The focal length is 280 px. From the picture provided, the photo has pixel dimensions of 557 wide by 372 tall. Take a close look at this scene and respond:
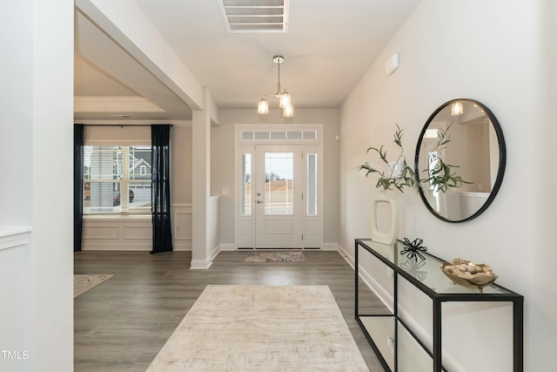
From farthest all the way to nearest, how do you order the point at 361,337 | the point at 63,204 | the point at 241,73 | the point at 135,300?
the point at 241,73 > the point at 135,300 > the point at 361,337 > the point at 63,204

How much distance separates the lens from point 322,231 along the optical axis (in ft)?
18.2

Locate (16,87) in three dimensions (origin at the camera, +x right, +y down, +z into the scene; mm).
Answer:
(-1216, -456, 1313)

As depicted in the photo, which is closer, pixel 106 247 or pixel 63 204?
pixel 63 204

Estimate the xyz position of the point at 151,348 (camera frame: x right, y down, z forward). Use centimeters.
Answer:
(-98, 125, 218)

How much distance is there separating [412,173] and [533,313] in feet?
3.84

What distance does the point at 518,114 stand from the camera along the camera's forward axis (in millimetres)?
1327

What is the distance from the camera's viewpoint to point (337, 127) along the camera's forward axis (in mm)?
5531

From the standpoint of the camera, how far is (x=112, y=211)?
18.9 ft

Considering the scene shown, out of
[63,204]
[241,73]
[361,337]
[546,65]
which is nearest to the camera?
[546,65]

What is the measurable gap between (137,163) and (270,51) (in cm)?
395

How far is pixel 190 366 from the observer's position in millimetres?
1961

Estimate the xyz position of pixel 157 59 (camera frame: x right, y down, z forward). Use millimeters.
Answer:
(-1157, -1211, 2721)

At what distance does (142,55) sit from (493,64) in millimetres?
2583

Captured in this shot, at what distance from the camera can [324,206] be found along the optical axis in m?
5.55

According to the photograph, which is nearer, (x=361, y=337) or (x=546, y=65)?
(x=546, y=65)

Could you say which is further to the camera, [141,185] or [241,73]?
[141,185]

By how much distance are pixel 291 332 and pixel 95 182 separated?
5.23 metres

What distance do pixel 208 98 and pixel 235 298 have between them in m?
2.99

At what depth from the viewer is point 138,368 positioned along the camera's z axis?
1.95m

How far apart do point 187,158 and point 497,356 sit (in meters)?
5.37

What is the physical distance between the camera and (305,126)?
554 cm

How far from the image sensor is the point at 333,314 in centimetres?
270
